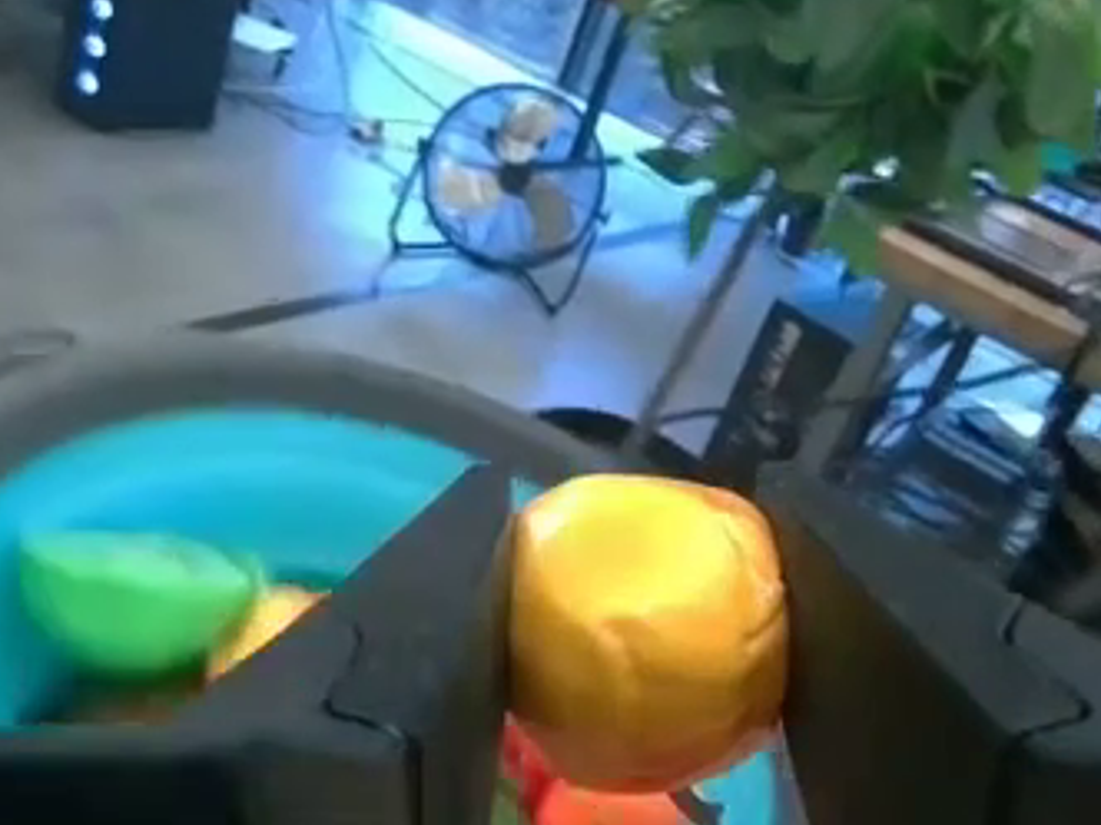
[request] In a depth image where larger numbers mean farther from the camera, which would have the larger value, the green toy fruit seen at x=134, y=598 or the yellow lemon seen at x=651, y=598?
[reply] the green toy fruit
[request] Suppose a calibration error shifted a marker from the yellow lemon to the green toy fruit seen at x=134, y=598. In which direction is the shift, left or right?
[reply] left
